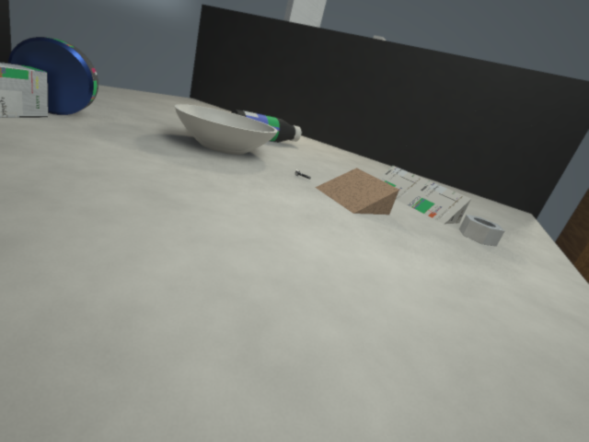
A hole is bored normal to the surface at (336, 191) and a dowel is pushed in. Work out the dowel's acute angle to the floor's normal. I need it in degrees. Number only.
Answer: 29
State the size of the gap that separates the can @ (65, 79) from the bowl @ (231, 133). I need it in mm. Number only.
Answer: 94
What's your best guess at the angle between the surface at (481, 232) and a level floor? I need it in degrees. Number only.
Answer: 90
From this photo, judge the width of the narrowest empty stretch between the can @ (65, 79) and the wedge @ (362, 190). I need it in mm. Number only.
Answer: 299
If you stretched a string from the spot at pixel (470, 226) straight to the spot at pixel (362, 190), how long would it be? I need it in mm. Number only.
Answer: 131
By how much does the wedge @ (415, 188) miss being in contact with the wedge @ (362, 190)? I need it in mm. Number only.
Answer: 68
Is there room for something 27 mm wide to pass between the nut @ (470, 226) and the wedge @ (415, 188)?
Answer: No.
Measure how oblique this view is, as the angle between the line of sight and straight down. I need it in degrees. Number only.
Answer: 69
